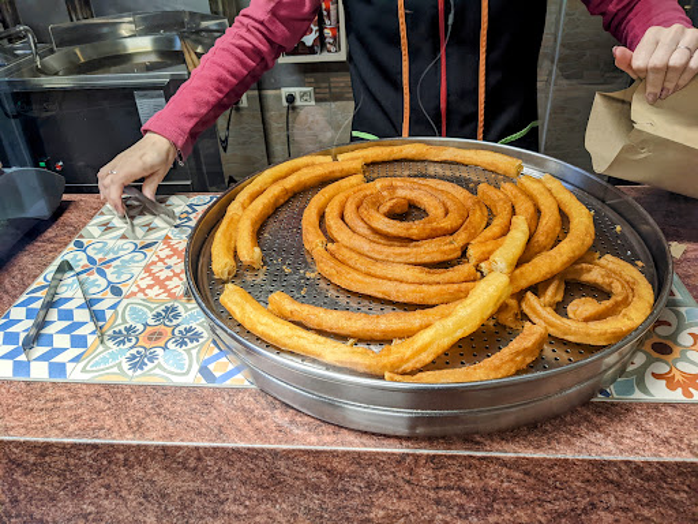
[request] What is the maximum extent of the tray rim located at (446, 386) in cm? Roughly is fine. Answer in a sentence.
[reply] At full length, the tray rim located at (446, 386) measures close to 54 cm.
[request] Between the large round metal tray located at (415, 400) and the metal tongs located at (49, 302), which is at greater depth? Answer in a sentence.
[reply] Of the large round metal tray located at (415, 400) and the metal tongs located at (49, 302), the more distant from the viewpoint is the metal tongs.
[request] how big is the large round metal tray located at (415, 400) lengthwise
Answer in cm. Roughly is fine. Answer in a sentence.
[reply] The estimated length of the large round metal tray located at (415, 400) is 53 cm.
